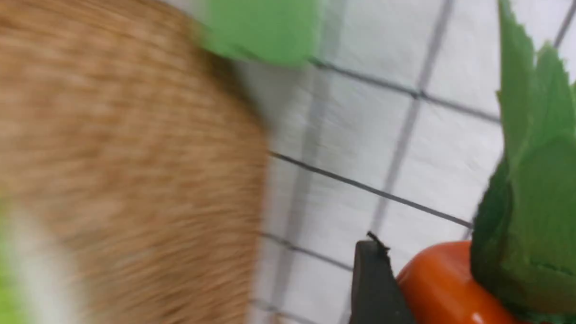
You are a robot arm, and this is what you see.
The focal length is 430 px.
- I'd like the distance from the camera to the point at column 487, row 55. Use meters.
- I'd say 0.163 m.
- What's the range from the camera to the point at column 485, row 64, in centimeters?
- Somewhere near 16.4 cm.
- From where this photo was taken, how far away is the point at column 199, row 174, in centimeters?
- Close to 15.3 cm.
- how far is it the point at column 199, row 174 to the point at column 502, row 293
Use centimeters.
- Roughly 10.3 cm.
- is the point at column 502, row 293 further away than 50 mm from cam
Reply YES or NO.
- YES
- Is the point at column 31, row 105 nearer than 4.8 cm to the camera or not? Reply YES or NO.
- NO
